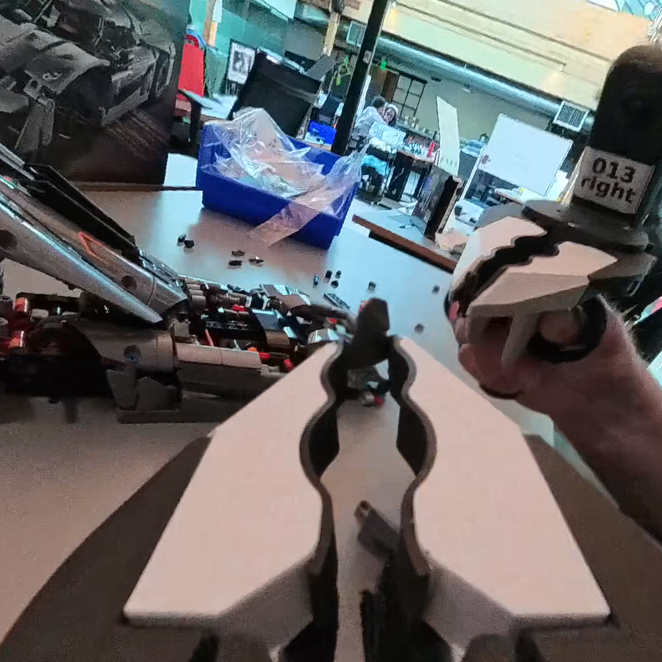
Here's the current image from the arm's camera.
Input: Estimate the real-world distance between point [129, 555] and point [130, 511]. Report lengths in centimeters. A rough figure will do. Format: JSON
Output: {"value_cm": 1}
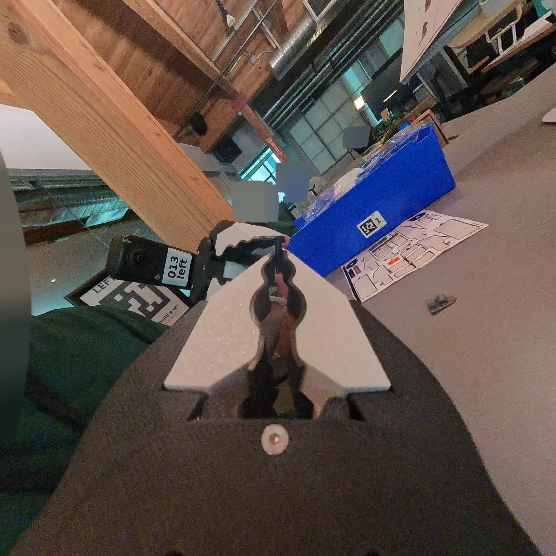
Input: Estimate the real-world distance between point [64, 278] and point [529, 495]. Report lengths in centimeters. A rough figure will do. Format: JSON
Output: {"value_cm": 357}
